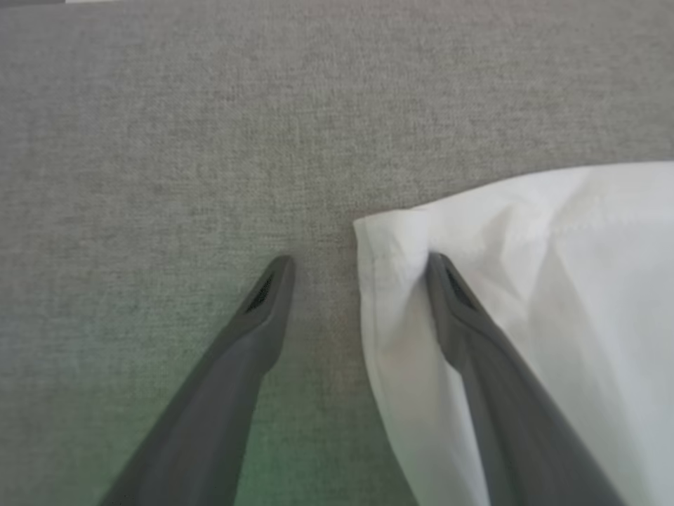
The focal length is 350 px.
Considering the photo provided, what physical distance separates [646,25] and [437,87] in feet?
0.334

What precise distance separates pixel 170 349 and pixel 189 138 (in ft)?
0.243

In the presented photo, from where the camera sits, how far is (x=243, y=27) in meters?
0.129

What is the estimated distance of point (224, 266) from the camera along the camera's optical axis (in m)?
0.118

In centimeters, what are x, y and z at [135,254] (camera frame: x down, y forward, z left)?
(0.0, 11.8, 6.9)

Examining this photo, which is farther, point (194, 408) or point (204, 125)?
point (204, 125)

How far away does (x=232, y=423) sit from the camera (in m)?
0.065

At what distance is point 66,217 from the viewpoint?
118 mm

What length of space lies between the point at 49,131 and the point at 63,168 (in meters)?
0.015

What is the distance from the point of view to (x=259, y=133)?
0.407 feet

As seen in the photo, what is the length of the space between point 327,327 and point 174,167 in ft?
0.256

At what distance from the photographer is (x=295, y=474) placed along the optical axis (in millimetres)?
108

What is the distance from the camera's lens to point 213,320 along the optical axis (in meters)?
0.116

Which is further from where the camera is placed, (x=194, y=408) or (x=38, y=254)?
(x=38, y=254)

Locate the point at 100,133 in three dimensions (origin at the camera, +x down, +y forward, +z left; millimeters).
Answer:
(-43, 121, 85)

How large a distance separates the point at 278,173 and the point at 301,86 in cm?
3.6

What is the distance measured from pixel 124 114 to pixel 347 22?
0.091m

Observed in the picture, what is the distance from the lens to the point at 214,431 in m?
0.059

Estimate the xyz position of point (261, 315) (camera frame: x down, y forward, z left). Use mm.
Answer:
(14, 81, 18)

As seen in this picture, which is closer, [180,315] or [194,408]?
[194,408]

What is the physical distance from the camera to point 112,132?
12.2cm
